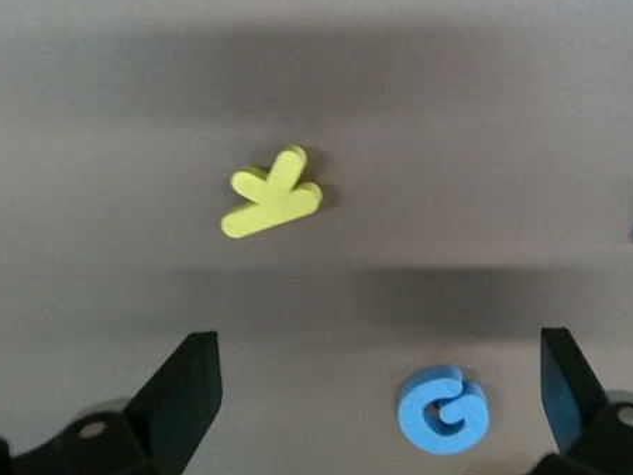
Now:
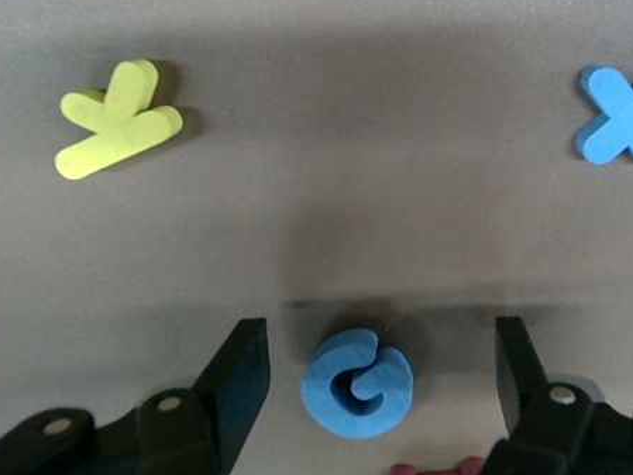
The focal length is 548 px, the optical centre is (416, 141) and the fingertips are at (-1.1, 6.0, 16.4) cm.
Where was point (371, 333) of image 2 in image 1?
[456, 370]
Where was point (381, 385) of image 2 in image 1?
[464, 412]
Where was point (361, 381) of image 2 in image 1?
[448, 408]
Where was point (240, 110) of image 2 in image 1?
[369, 189]
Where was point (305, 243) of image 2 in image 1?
[410, 295]
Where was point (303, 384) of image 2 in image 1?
[400, 409]
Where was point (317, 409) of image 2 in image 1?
[410, 429]
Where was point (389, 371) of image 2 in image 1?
[472, 401]
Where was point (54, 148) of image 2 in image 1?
[222, 213]
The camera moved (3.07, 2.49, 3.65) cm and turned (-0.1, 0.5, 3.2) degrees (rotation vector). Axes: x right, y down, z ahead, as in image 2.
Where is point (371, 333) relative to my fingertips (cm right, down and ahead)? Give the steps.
Match in image 1: (456, 370)
Lens distortion: small
Corrected for the turn = (456, 370) rotated by (0.1, -0.5, -3.2) degrees = (464, 366)
Disparity in x = 464 - 371 = 93 px
Pixels from centre = 464 - 416 = 48 px
Depth = (focal length * move right - pixels from centre * move ahead) / disparity = (548 * 3.07 - 48 * 3.65) / 93 = (1682.36 - 175.2) / 93 = 1507.16 / 93 = 16.2 cm
Right of the camera = (x - centre x) * depth / focal length = (371 - 416) * 16.2 / 548 = -1.3 cm
Down from the camera = (y - centre y) * depth / focal length = (333 - 141) * 16.2 / 548 = 5.7 cm
From the fingertips = (right, down, depth) - fingertips = (-1.3, 5.7, 16.2) - (-1.1, 6.0, 16.4) = (-0.2, -0.3, -0.2) cm
If I closed now, would that point be between the fingertips? yes
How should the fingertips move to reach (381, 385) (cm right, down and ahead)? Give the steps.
Match in image 1: (464, 412)
Lens distortion: small
Corrected for the turn = (464, 412) rotated by (0.1, -0.5, -3.2) degrees = (474, 408)
Disparity in x = 474 - 381 = 93 px
Pixels from centre = 474 - 416 = 58 px
Depth = (focal length * move right - pixels from centre * move ahead) / disparity = (548 * 3.07 - 58 * 3.65) / 93 = (1682.36 - 211.7) / 93 = 1470.66 / 93 = 15.8 cm
Right of the camera = (x - centre x) * depth / focal length = (381 - 416) * 15.8 / 548 = -1.0 cm
Down from the camera = (y - centre y) * depth / focal length = (385 - 141) * 15.8 / 548 = 7.0 cm
From the fingertips = (right, down, depth) - fingertips = (-1.0, 7.0, 15.8) - (-1.1, 6.0, 16.4) = (0.1, 1.0, -0.6) cm
If I closed now, would that point be between the fingertips? maybe
